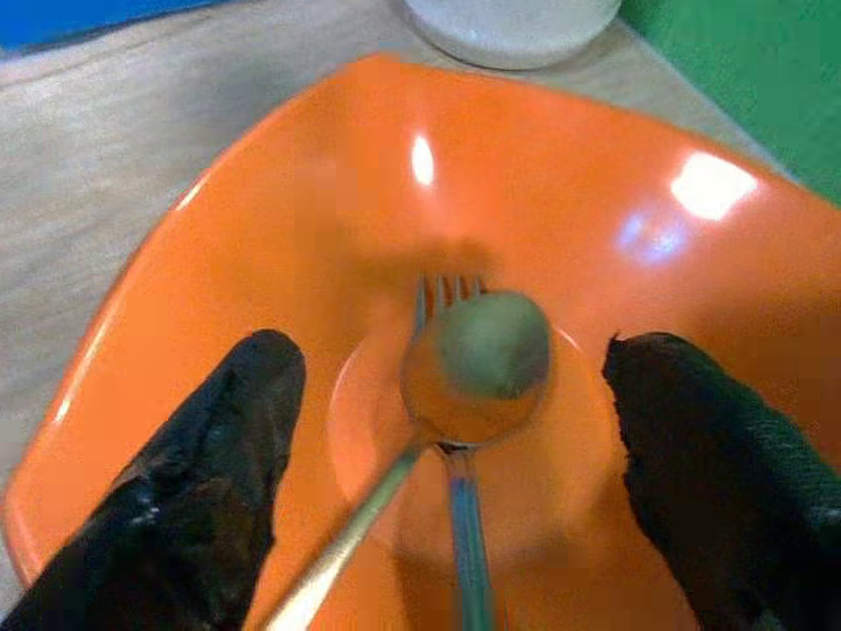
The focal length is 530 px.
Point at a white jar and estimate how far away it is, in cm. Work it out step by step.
Pixel: (494, 33)
Opposite edges: (425, 34), (597, 34)
Size in pixels = 597 − 425 = 172 px
Real size ≈ 7.9 cm
Depth = focal length × real size / size in pixels = 530 × 7.9 / 172 = 24.3 cm
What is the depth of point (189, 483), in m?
0.063
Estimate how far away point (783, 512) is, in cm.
5.9
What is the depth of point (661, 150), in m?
0.155
